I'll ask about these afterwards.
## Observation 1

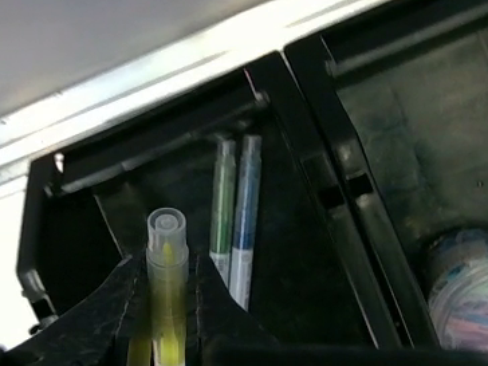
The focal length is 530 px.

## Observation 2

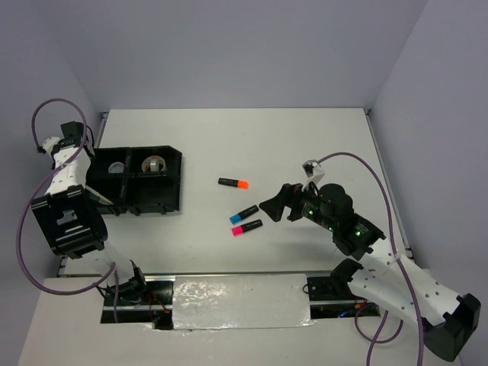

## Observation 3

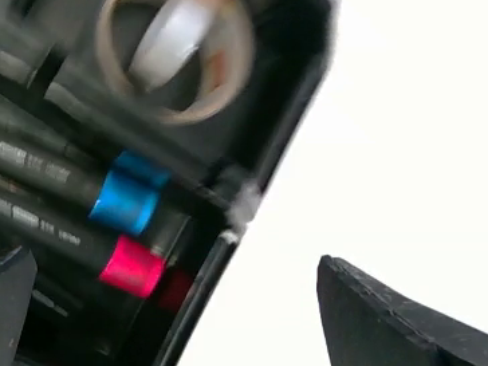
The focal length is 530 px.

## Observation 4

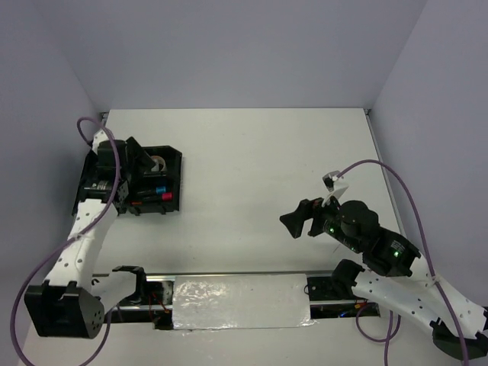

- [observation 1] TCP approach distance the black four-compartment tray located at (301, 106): 2.5 in
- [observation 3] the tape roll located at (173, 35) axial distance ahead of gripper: 6.4 in
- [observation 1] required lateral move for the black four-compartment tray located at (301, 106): right
